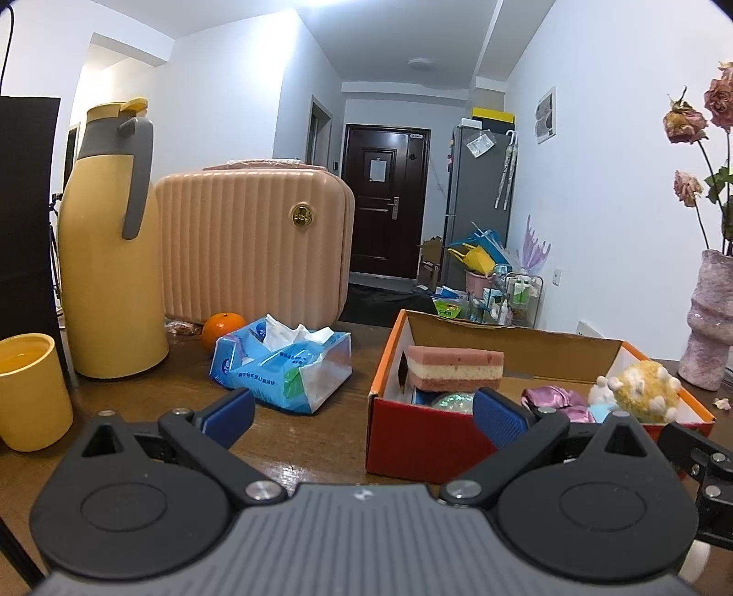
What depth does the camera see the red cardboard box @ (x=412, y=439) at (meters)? 0.223m.
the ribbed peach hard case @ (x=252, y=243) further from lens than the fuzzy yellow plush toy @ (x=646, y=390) Yep.
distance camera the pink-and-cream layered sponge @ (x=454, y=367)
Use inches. 10.3in.
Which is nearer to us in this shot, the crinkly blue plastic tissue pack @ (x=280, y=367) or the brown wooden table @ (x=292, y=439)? The brown wooden table.
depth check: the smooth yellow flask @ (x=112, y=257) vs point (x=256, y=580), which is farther The smooth yellow flask @ (x=112, y=257).
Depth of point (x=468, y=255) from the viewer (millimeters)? 2570mm.
